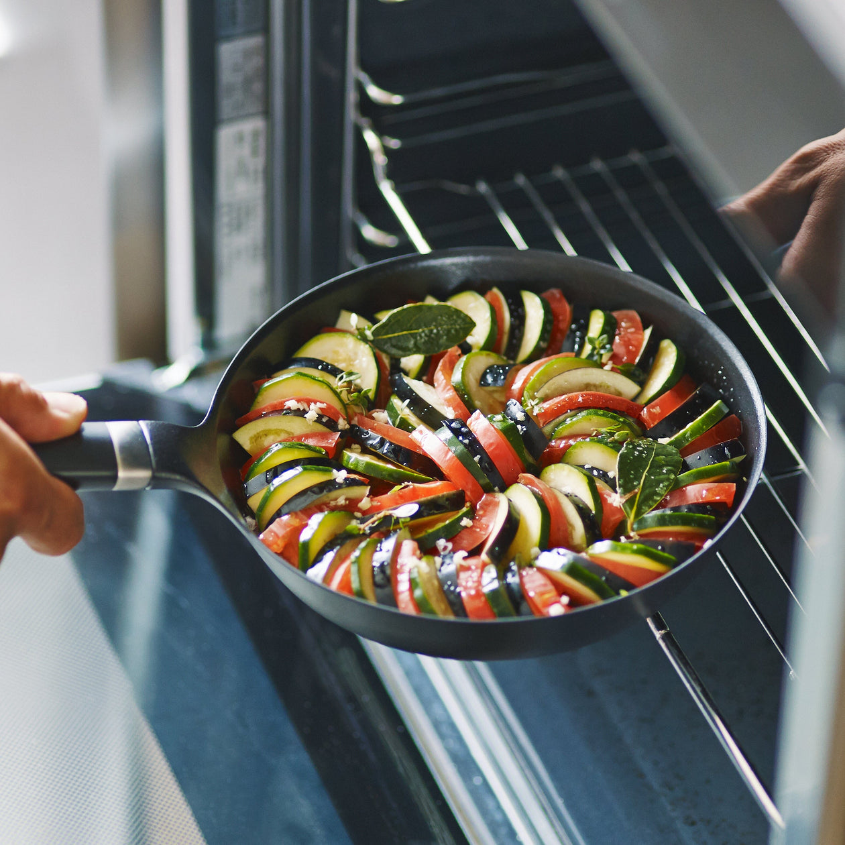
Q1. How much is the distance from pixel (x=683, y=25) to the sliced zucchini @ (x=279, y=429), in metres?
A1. 0.260 metres

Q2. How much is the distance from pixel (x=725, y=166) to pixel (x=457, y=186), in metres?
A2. 0.411 metres

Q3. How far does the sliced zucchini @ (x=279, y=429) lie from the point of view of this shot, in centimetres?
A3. 65.9 centimetres

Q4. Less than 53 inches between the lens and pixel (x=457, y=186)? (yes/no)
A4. Yes

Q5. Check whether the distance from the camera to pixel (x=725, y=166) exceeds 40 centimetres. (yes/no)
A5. Yes

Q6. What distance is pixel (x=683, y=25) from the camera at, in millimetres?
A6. 510 millimetres

